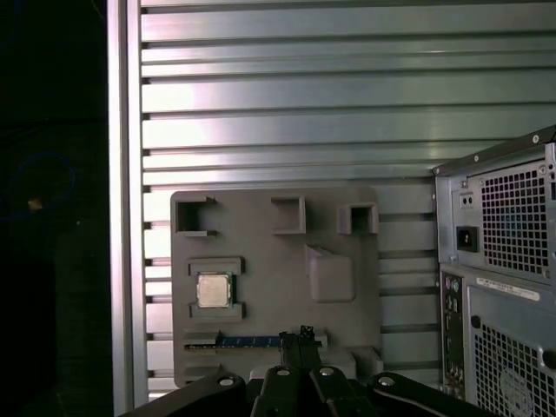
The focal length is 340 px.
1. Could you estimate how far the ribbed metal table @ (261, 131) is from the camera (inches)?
14.8 in.
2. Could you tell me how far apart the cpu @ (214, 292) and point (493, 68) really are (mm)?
390 mm.
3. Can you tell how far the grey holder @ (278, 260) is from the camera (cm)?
36.4 cm.
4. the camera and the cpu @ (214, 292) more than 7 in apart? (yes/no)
Yes.
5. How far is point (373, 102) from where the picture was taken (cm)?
37.6 cm.
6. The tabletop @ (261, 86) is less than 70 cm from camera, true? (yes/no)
Yes.
